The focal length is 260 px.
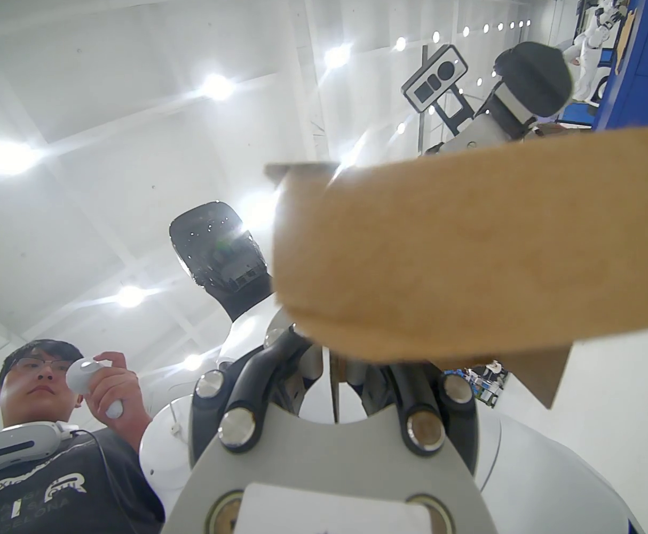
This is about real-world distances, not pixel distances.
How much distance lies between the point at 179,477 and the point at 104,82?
4368 mm

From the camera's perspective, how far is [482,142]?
0.228m

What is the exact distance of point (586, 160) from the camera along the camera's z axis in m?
0.059

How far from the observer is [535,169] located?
0.062m

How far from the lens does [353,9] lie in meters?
3.911

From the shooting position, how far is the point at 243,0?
10.260 feet

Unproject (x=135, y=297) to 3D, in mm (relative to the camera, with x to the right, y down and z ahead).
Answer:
(-2943, 481, 3963)

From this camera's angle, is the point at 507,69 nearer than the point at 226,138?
Yes

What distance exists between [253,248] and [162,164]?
12.931 feet

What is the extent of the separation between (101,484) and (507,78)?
0.765 metres

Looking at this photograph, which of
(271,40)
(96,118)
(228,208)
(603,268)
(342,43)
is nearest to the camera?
(603,268)

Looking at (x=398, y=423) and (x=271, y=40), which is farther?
(x=271, y=40)

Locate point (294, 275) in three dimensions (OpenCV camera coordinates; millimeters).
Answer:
(-7, 2, 74)

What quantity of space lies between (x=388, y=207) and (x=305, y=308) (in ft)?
0.121

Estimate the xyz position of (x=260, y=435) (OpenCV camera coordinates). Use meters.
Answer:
(-0.015, 0.041, 0.063)

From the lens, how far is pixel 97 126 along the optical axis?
2978mm

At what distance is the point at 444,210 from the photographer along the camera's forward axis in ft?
0.220

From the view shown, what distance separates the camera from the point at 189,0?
2.851 metres

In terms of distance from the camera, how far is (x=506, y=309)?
0.065 m

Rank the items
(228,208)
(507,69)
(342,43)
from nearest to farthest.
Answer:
(507,69), (228,208), (342,43)

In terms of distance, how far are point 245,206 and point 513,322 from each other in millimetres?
4702

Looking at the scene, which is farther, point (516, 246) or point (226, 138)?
point (226, 138)

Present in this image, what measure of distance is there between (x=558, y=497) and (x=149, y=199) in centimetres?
458.8
